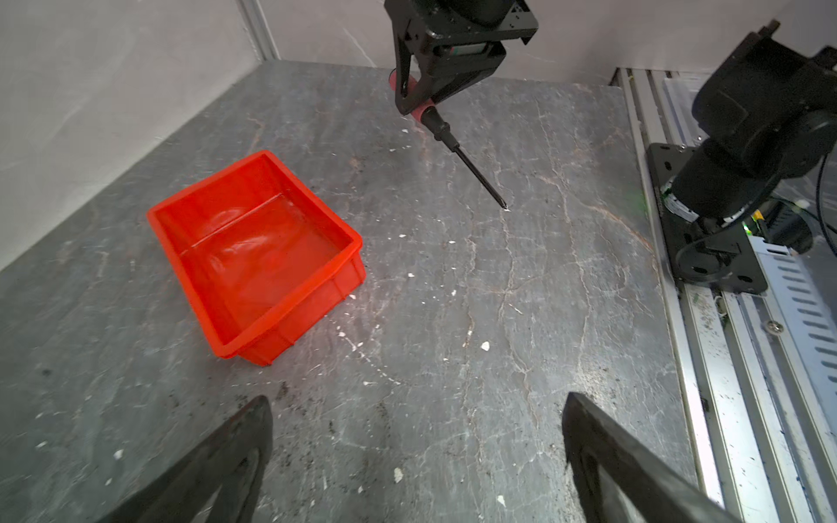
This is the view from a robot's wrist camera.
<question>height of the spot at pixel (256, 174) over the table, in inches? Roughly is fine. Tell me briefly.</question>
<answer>The spot at pixel (256, 174) is 2 inches above the table.</answer>
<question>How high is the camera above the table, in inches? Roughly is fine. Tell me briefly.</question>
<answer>The camera is 10 inches above the table.</answer>
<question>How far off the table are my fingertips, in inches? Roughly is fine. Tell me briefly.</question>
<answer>The tool tip's height over the table is 6 inches.</answer>
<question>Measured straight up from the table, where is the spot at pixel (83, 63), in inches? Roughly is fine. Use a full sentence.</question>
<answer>Measured up from the table, the spot at pixel (83, 63) is at 5 inches.</answer>
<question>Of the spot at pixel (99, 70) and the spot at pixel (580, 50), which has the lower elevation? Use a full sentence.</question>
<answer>Of the spot at pixel (99, 70) and the spot at pixel (580, 50), the spot at pixel (580, 50) is lower.</answer>
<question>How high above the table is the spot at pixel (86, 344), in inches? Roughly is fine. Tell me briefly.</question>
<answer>The spot at pixel (86, 344) is 0 inches above the table.</answer>
